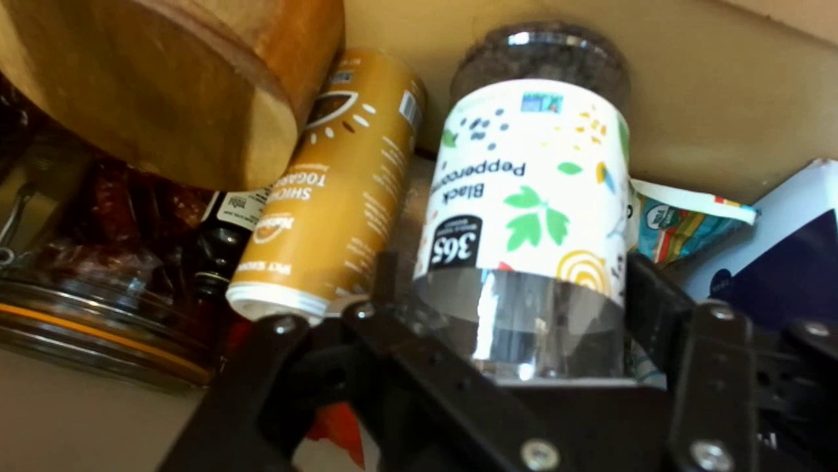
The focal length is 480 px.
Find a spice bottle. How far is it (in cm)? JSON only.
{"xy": [524, 191], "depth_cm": 13.1}
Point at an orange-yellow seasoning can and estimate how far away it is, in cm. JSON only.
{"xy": [347, 177], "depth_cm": 17.1}
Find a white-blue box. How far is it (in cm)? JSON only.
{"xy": [785, 243], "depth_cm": 20.6}
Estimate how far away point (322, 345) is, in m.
0.12
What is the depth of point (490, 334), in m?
0.12
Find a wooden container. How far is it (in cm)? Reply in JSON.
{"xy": [216, 86], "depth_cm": 13.8}
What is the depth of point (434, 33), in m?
0.18
